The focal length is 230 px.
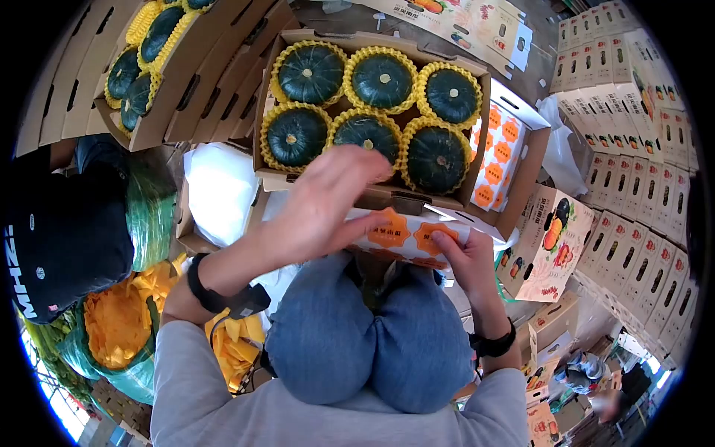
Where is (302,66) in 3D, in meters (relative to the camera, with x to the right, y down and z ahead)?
(-0.070, -0.218, 0.242)

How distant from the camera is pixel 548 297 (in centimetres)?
47.6

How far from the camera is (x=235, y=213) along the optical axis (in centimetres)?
58.8

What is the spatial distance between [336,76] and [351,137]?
0.094 meters

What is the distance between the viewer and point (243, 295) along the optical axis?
27.3 cm

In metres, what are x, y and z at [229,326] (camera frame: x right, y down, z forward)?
(-0.464, 0.359, 0.702)

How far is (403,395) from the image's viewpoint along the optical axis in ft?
0.570

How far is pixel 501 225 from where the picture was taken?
570 millimetres

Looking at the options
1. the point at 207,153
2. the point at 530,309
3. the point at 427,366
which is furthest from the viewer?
the point at 530,309

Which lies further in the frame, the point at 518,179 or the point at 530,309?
the point at 530,309

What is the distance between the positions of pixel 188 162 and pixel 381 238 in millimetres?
553

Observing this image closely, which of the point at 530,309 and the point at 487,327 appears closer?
the point at 487,327

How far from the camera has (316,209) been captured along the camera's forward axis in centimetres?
19.2

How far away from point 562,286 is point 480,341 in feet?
1.512

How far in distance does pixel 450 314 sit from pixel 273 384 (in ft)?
0.736

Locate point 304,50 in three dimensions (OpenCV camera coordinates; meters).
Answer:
(-0.068, -0.244, 0.235)

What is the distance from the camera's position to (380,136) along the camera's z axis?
27.6 centimetres

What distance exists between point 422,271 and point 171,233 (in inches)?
33.51

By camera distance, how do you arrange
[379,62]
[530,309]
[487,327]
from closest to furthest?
[379,62], [487,327], [530,309]

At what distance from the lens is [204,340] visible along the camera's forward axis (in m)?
0.223

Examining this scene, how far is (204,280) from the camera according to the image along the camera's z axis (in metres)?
0.217

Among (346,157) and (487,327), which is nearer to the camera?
(346,157)

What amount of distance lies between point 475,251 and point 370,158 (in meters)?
0.167
